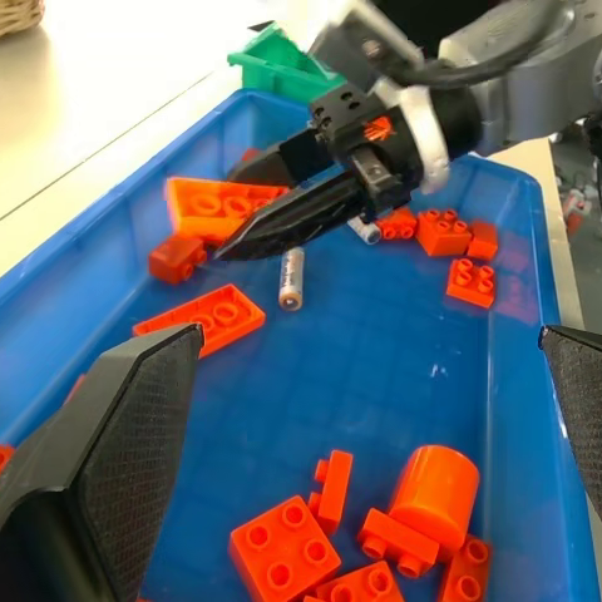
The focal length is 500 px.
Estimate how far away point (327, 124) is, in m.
0.23
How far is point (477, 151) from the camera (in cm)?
24.3
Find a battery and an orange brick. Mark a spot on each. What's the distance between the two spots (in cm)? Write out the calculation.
Battery: at (292, 270), depth ≈ 28.1 cm
Orange brick: at (281, 552), depth ≈ 17.4 cm
Offset across the image ≈ 10.7 cm
Depth offset = 28.1 − 17.4 = 10.7 cm
Total distance = √(offset across the image² + depth offset²) = √(10.7² + 10.7²) = 15.1 cm
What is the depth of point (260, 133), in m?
0.38
